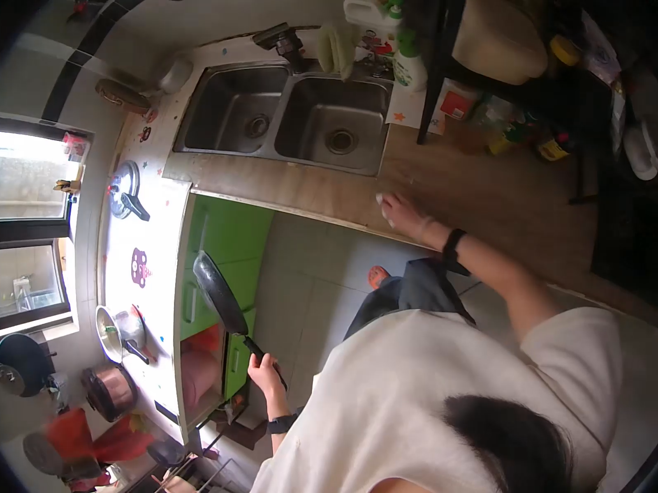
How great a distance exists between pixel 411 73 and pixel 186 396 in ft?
4.766

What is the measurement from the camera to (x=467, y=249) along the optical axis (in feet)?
1.287

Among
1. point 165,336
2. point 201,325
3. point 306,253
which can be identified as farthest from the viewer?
point 306,253

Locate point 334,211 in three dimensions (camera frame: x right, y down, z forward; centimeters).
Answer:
(1.4, -8.4, 61.0)

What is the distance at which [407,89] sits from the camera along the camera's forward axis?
557mm

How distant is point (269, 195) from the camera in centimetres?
64.1

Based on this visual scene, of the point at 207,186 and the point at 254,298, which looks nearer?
the point at 207,186

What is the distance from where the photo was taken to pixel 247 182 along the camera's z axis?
2.145ft

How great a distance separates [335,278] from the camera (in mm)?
1371

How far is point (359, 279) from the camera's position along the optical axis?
1.346m

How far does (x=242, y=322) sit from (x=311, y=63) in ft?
2.502

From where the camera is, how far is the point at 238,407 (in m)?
1.465

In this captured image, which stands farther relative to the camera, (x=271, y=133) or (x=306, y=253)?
(x=306, y=253)

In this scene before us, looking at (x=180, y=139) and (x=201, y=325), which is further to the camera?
(x=201, y=325)

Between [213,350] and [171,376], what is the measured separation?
0.328 metres

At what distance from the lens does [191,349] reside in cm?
88.0

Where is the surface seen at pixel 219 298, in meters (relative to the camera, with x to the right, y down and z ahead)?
(-0.216, 0.101, 0.459)

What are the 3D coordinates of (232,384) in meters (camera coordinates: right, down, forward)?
(-0.555, 0.781, 1.212)

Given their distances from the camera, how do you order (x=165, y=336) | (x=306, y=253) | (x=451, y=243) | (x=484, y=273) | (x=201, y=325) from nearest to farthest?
(x=484, y=273) → (x=451, y=243) → (x=165, y=336) → (x=201, y=325) → (x=306, y=253)

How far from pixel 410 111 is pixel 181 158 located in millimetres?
723

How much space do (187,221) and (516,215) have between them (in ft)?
3.040

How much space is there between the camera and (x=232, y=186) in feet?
2.175

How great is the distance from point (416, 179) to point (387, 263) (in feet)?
2.756
